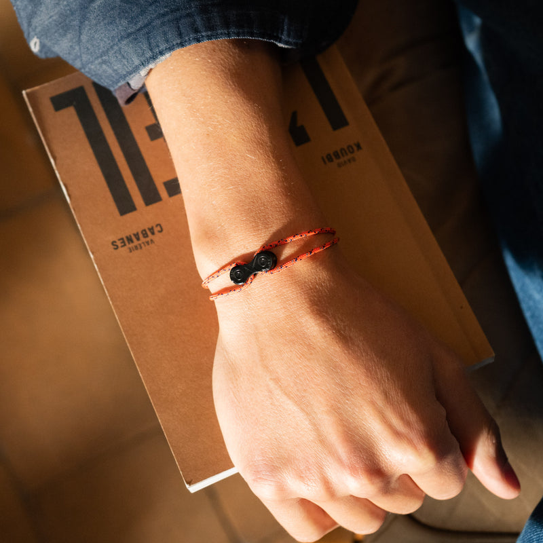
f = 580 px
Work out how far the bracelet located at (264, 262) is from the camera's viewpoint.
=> 24.7 centimetres.
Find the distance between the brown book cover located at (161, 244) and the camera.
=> 29.0 centimetres.
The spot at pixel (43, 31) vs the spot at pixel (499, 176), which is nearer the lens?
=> The spot at pixel (43, 31).
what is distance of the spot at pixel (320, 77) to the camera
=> 30.7 centimetres.
